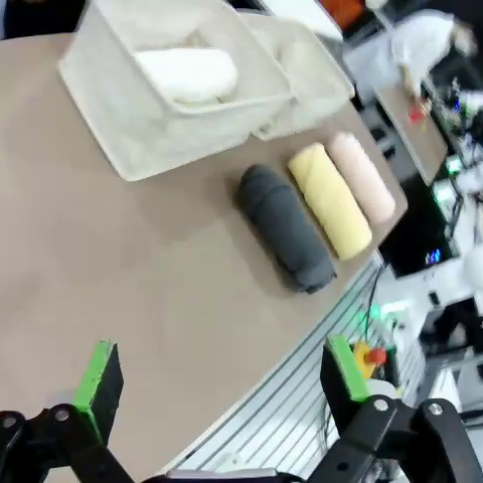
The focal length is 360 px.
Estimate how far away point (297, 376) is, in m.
0.713
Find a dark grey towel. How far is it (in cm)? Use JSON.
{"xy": [271, 203], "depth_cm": 52.2}
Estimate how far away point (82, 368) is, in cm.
34.2
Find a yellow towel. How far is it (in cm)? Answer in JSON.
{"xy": [331, 201], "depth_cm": 63.8}
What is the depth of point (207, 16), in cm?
53.8
